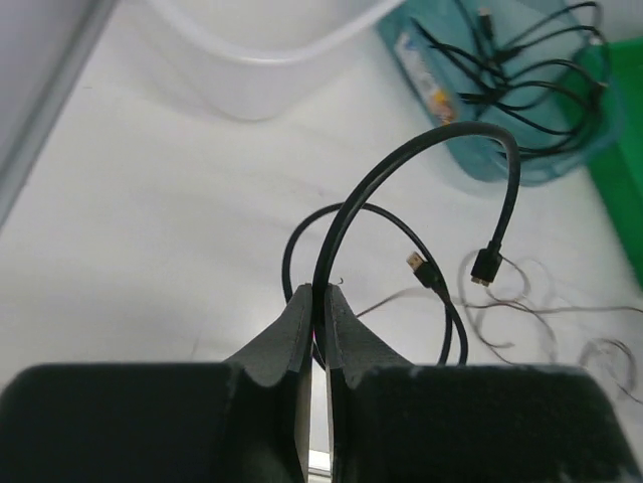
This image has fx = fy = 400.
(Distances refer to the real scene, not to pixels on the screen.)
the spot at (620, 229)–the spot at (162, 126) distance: 25 inches.
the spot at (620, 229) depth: 22 inches.
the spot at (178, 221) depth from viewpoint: 16 inches.
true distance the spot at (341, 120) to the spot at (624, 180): 16 inches.
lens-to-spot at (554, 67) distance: 22 inches.
